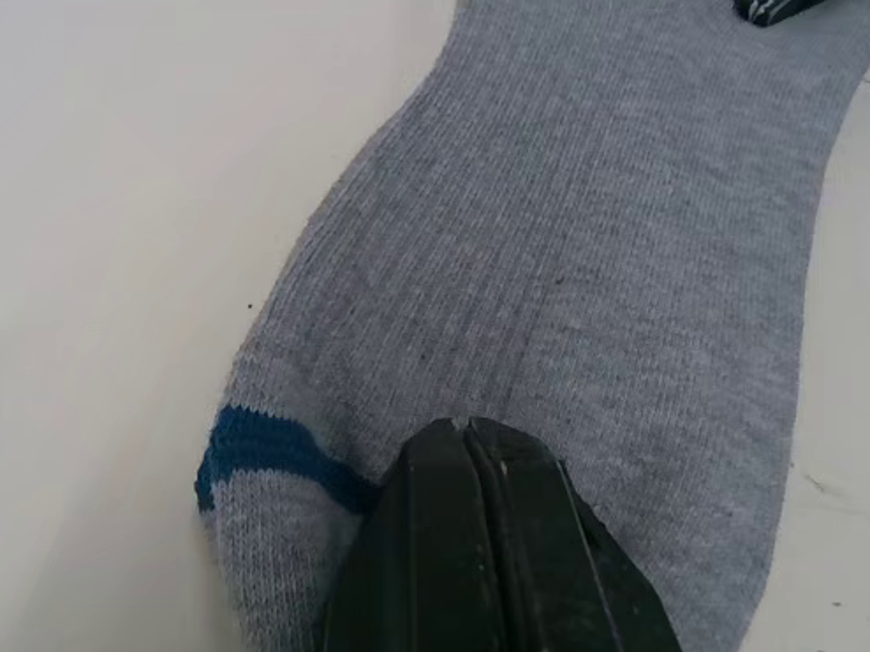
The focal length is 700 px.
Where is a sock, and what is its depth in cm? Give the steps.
Location: (560, 252)
Edge pixels: (272, 294), (795, 403)
Span in pixels = sqrt((795 - 272)^2 + (403 - 294)^2) = 534 px
Physical span ≈ 7.8 cm
Distance from the camera = focal length * physical span / span in pixels = 700 * 7.8 / 534 = 10.2 cm
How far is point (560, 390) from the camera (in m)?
0.097
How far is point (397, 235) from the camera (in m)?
0.106
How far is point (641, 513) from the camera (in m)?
0.088
